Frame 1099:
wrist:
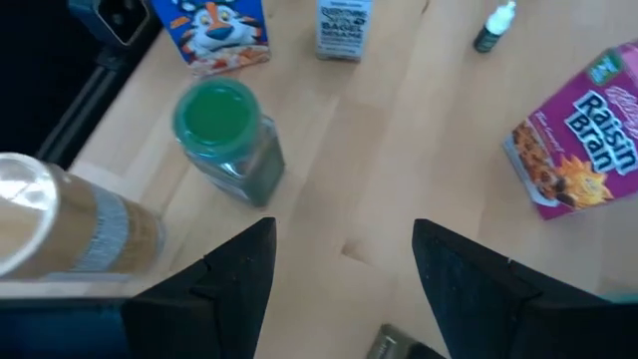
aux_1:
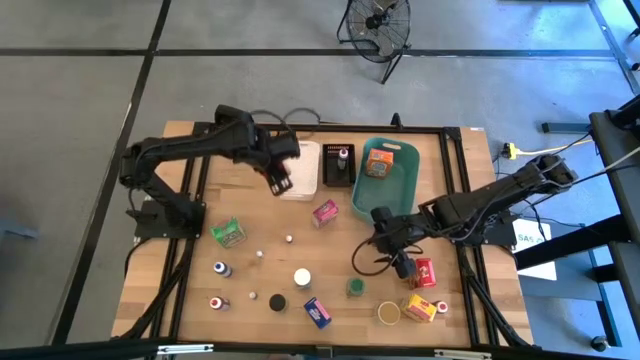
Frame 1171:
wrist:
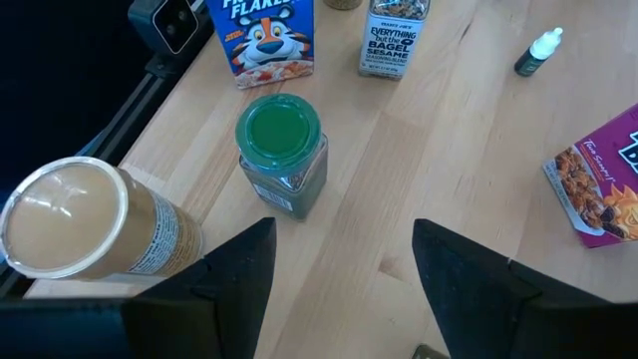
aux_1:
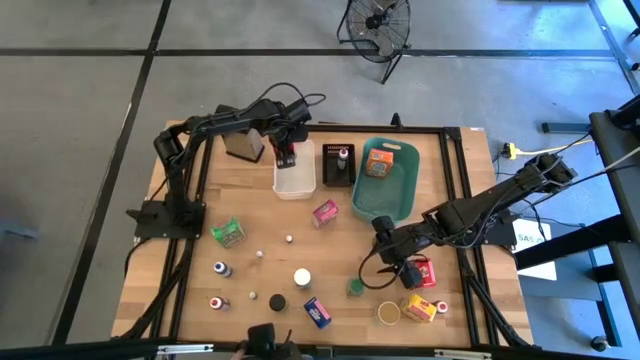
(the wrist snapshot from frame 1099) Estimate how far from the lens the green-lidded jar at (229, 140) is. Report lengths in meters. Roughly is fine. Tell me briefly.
Approximately 0.16 meters.
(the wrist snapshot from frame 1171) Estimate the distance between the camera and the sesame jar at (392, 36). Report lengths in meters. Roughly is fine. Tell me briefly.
Depth: 0.25 meters.
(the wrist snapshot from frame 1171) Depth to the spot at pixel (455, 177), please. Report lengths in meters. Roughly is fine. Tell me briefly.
Looks like 0.27 meters.
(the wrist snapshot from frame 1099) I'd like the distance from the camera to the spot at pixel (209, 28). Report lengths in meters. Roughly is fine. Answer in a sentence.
That's 0.24 meters.
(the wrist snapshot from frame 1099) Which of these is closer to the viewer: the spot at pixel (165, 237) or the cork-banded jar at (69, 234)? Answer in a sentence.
The nearer one is the cork-banded jar at (69, 234).
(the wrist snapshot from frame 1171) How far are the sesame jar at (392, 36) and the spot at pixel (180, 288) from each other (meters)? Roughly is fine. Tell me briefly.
About 0.25 meters apart.
